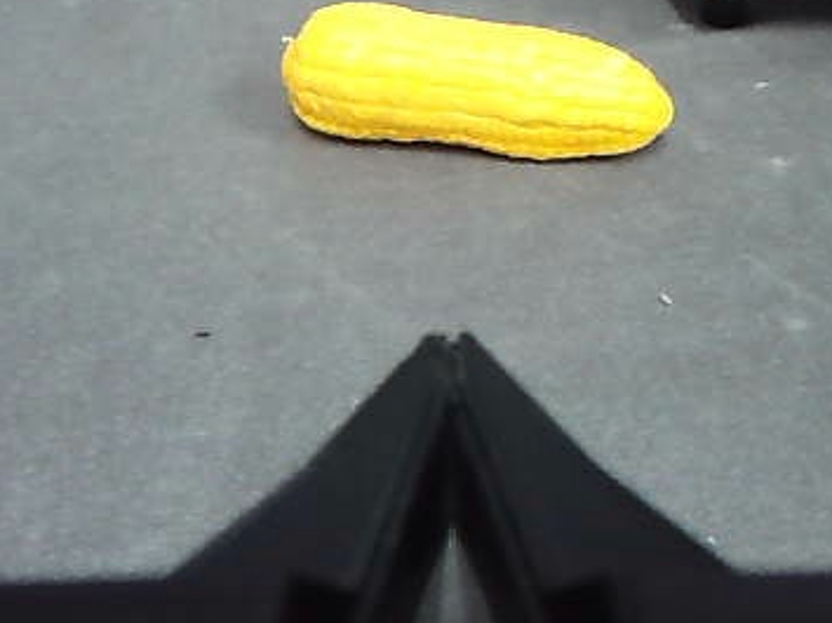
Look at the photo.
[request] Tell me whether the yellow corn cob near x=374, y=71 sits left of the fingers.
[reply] yes
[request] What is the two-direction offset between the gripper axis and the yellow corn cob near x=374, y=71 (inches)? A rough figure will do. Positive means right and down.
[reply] (-1, 1)
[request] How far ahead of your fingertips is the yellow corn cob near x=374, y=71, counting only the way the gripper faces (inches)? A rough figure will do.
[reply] 9
